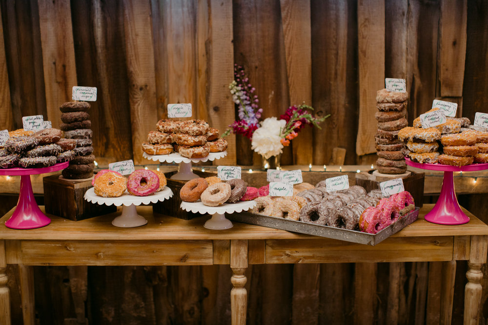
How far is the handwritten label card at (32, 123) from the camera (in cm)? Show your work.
Opposite edges: (22, 123), (43, 123)
Real span ≈ 10.8 cm
Span in pixels = 43 - 22 = 21 px
Focal length ≈ 430 px
Depth = focal length × real span / span in pixels = 430 × 10.8 / 21 = 221.1 cm
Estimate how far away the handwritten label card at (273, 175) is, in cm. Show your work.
Opposite edges: (266, 172), (281, 172)
Real span ≈ 8.2 cm
Span in pixels = 281 - 266 = 15 px
Depth = focal length × real span / span in pixels = 430 × 8.2 / 15 = 235.1 cm
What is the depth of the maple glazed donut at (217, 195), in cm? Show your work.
Opposite edges: (201, 194), (231, 194)
Real span ≈ 14.1 cm
Span in pixels = 231 - 201 = 30 px
Depth = focal length × real span / span in pixels = 430 × 14.1 / 30 = 202.1 cm
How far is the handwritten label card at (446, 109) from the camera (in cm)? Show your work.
Opposite edges: (432, 105), (456, 110)
Real span ≈ 12.8 cm
Span in pixels = √((456 - 432)² + (110 - 105)²) = 25 px
Depth = focal length × real span / span in pixels = 430 × 12.8 / 25 = 220.2 cm
